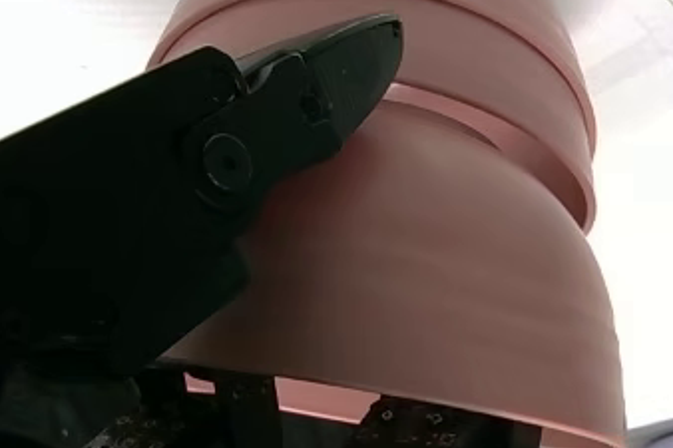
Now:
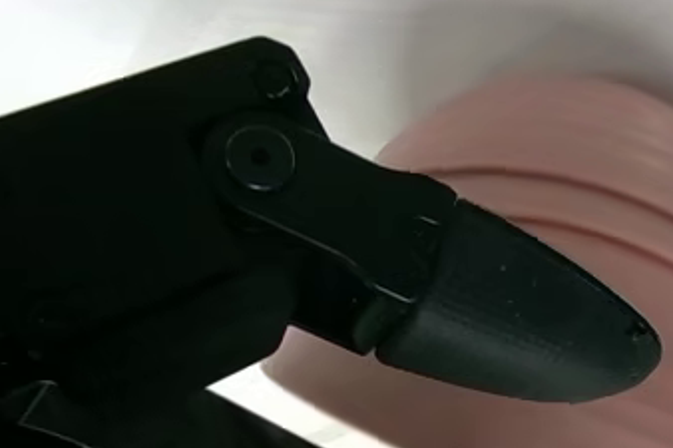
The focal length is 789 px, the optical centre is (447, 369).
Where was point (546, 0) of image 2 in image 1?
out of view
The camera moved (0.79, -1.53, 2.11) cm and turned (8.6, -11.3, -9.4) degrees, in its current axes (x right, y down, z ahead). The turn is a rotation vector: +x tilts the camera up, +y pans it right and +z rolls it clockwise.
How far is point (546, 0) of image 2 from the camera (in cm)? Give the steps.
Same point in image 1: out of view, so can't triangulate
Depth ≈ 19.1 cm
